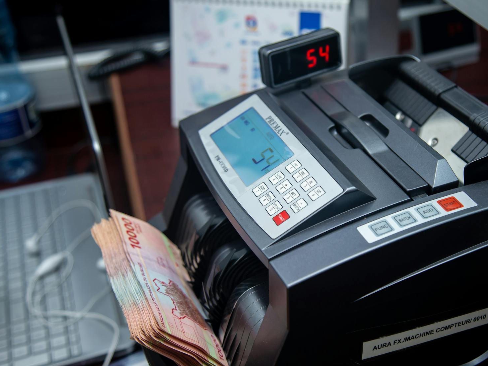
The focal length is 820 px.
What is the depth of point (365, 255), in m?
0.554
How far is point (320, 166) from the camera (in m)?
0.604
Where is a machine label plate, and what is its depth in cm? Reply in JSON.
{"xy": [426, 333], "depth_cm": 60.9}
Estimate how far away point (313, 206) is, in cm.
58.4
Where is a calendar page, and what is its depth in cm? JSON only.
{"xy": [237, 36], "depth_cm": 93.1}
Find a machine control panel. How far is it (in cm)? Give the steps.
Location: (267, 167)
Opposite edges: (221, 116), (309, 214)
Span in pixels = √((309 - 221)² + (214 - 116)²) = 132 px
Actual span ≈ 10.0 cm
Distance = focal length × actual span / span in pixels = 820 × 10.0 / 132 = 62.1 cm
